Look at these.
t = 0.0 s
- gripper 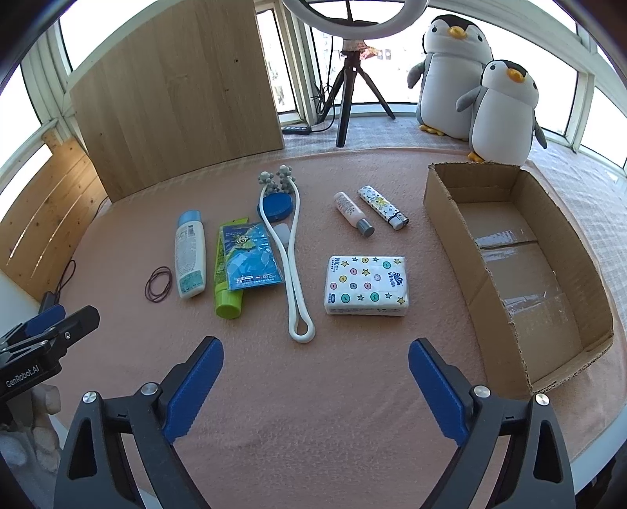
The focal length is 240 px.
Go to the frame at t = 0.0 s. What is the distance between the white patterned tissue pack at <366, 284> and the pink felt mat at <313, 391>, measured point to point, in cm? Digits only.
10.6
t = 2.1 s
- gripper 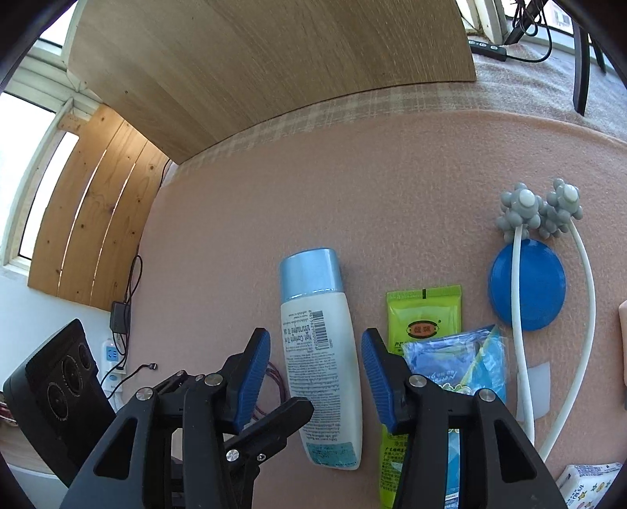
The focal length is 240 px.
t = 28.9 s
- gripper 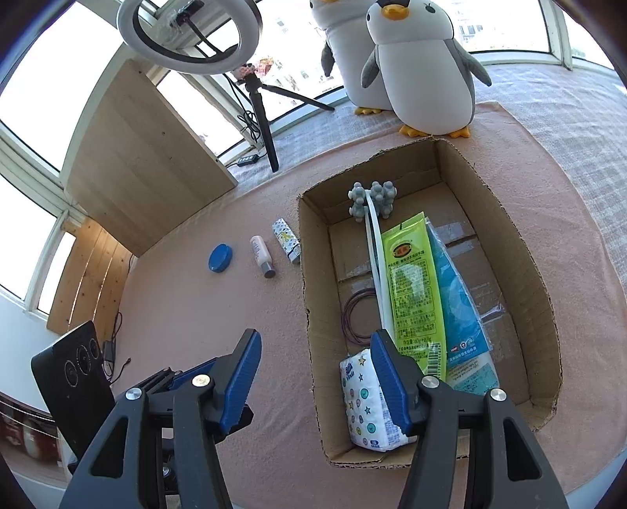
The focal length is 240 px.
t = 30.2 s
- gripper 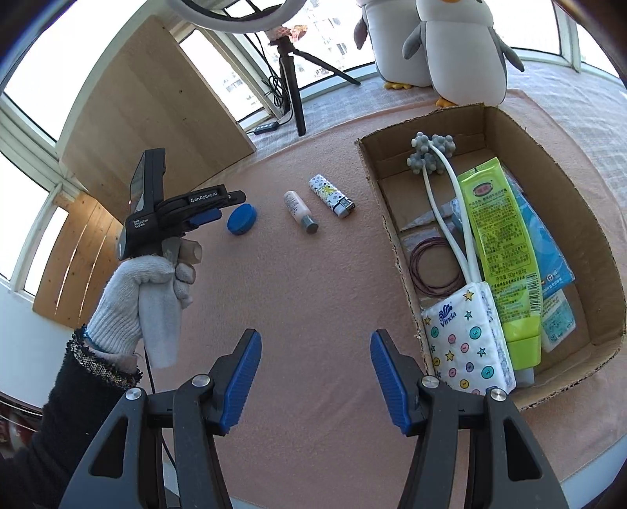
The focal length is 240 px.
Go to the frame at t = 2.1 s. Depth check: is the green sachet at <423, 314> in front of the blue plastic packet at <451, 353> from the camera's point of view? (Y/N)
N.
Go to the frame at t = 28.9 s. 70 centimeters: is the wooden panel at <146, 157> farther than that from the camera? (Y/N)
N.
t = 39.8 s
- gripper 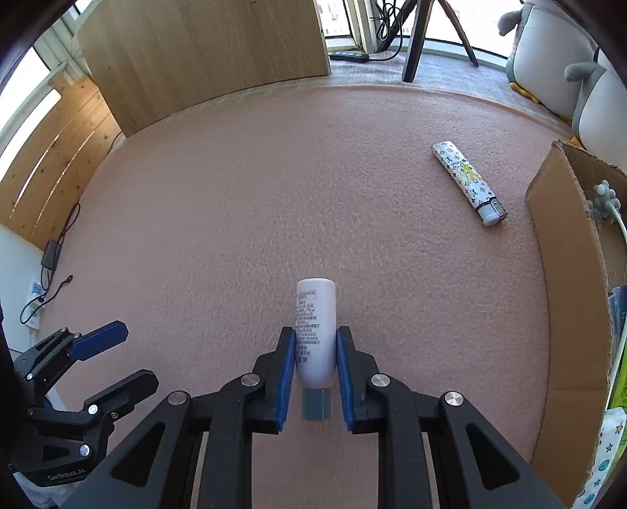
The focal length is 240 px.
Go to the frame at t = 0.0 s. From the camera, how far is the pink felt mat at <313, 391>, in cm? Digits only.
19.3
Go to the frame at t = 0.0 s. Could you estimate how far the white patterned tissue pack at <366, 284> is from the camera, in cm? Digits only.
21.1
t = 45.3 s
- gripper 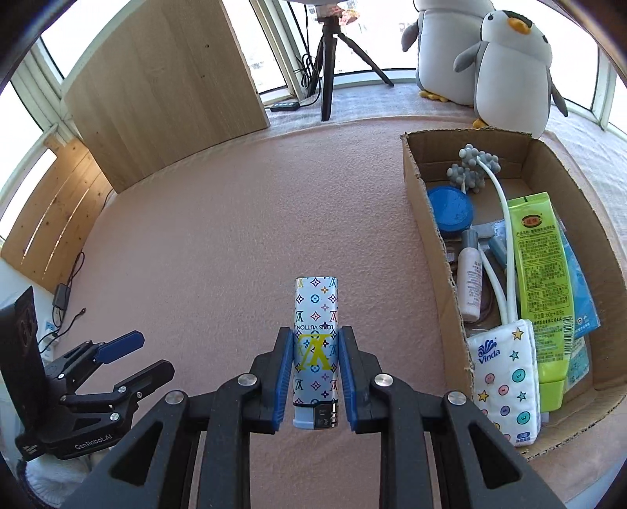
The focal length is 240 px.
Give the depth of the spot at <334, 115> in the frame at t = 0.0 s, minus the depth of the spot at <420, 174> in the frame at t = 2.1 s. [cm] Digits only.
33.0
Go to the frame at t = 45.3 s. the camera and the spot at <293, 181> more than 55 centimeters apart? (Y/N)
N.
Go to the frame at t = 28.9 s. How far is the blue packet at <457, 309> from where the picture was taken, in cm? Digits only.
14.3
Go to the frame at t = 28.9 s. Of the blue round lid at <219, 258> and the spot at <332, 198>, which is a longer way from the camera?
blue round lid at <219, 258>
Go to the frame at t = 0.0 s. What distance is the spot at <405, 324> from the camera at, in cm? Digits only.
21.2
